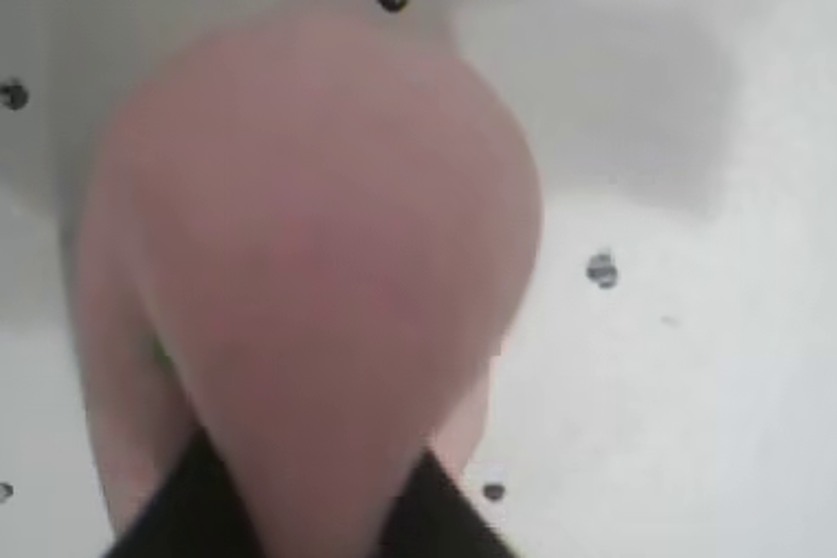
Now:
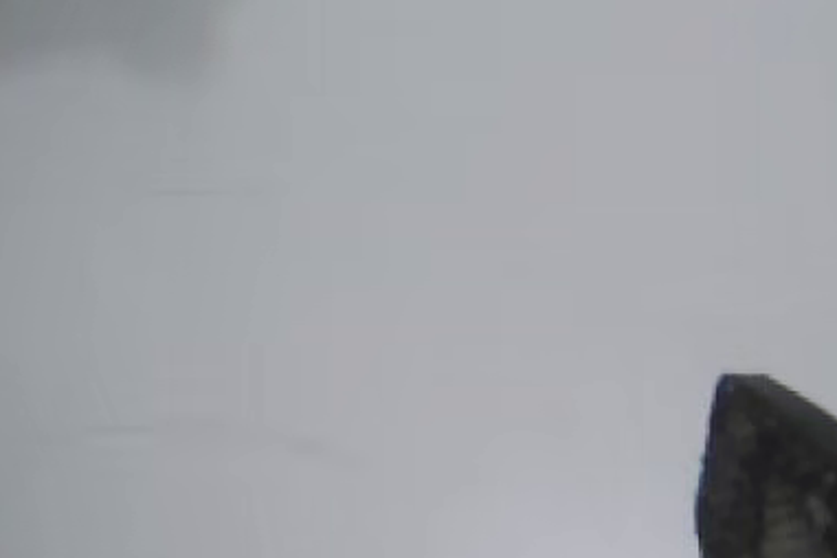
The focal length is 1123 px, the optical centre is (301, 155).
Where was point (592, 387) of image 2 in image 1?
out of view
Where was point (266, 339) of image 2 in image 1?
out of view
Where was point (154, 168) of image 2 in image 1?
out of view
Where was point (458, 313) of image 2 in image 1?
out of view
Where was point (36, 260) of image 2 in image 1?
out of view
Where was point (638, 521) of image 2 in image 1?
out of view
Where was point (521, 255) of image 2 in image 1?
out of view
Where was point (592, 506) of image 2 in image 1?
out of view
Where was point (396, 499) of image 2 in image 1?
out of view
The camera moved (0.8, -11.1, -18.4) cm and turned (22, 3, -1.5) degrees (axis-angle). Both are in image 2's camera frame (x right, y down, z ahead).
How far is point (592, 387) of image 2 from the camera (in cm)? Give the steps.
In image 1: out of view, so can't triangulate
Depth ≈ 32.2 cm
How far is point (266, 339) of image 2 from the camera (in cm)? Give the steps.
In image 1: out of view, so can't triangulate
Depth ≈ 32.3 cm
